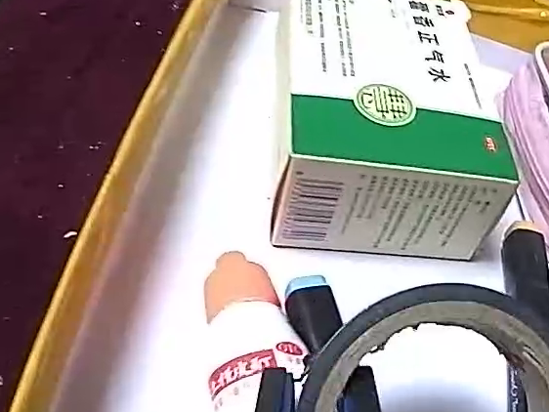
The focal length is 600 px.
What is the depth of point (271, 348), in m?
0.141
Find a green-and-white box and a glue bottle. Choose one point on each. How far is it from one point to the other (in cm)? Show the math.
Green-and-white box: pixel (393, 159), depth: about 16.4 cm
Glue bottle: pixel (251, 336), depth: about 14.4 cm
Gap in the image plane: about 5.8 cm
Depth gap = 16.4 - 14.4 = 2.0 cm
Distance = sqrt(gap in the image plane^2 + depth gap^2) = sqrt(5.8^2 + 2.0^2) = 6.1 cm
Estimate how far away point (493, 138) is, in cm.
17.7
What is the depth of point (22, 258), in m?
0.166
